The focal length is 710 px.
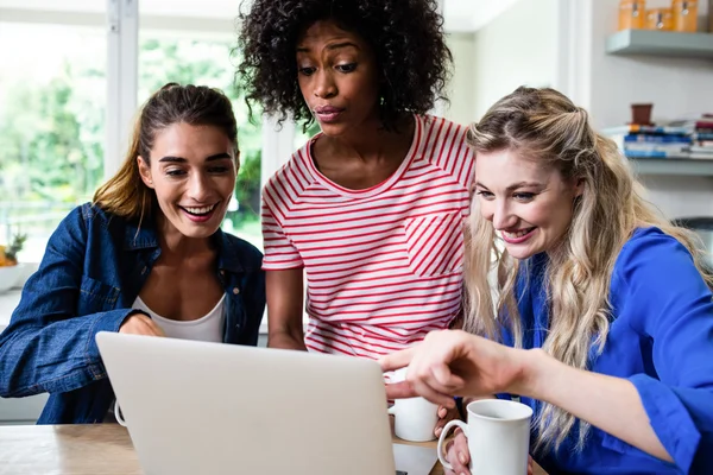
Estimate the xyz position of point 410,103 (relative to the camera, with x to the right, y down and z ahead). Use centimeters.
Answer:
(11, -28, 150)

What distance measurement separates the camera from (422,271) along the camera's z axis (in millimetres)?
1461

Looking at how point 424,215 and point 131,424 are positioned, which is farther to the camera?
point 424,215

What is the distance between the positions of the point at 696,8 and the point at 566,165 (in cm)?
244

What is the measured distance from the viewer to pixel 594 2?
3146 mm

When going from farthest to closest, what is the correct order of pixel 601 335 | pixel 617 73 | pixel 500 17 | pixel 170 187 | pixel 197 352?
pixel 500 17, pixel 617 73, pixel 170 187, pixel 601 335, pixel 197 352

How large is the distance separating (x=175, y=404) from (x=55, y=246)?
0.77 meters

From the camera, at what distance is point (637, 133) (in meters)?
3.03

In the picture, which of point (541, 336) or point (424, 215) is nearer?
point (541, 336)

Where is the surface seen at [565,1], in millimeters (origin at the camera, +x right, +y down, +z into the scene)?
(952, -1077, 3262)

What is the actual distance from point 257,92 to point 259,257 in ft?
1.25

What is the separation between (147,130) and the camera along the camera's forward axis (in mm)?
1513

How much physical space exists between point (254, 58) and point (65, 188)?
1904mm

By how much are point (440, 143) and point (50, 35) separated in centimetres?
226

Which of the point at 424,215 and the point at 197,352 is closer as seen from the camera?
the point at 197,352

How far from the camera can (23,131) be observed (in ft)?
10.2

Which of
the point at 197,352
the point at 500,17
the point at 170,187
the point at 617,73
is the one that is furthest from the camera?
the point at 500,17

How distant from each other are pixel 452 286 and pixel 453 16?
377 centimetres

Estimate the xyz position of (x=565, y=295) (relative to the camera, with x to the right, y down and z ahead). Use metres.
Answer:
(0.34, 0.09, 1.17)

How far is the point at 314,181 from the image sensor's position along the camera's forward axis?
1499 millimetres

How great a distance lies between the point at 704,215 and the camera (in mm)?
3375

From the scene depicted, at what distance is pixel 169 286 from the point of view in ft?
5.19

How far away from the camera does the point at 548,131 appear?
1.14 metres
